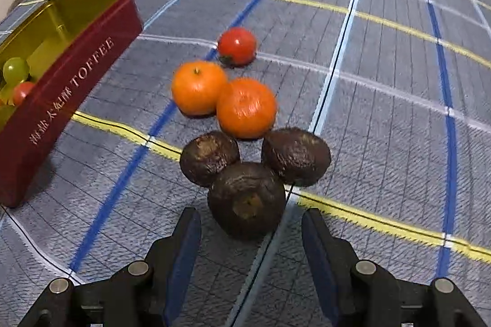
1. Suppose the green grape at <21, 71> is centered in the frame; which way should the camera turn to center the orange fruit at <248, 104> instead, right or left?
right
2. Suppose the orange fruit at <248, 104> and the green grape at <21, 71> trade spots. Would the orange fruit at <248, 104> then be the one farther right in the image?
no
